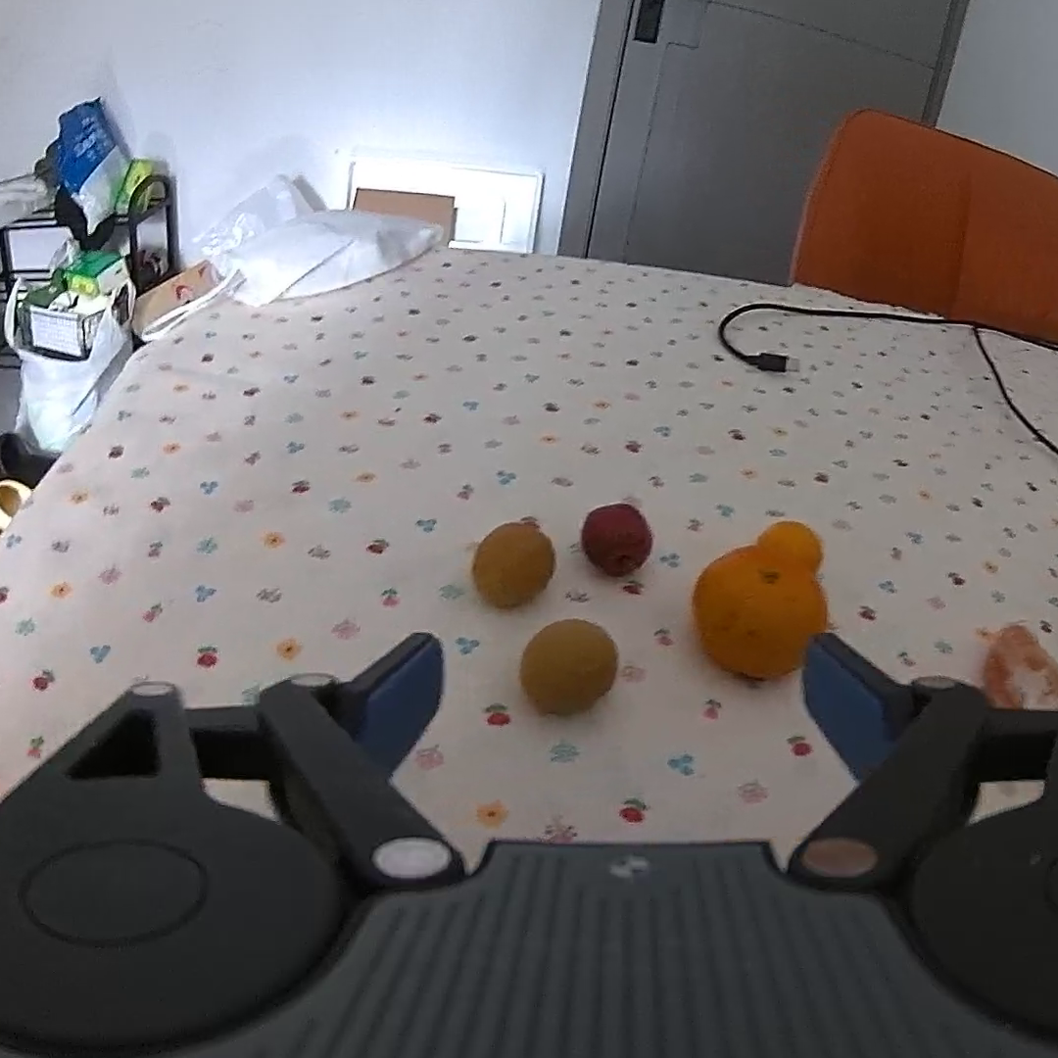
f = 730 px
The big orange is roughly 0.04m across.
Measured across, the kiwi comes to 0.03m.
As the crow flies, the table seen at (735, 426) to the dark red fruit seen at (617, 539) is 0.13m.
